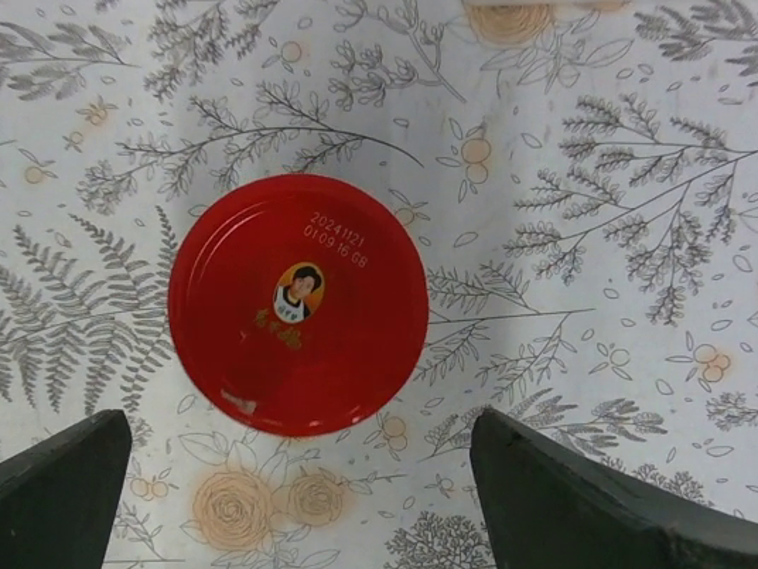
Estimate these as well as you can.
Projected onto the approach axis, the distance from the fingertips to the red lid @ (296, 283) comes to 0.025 m.
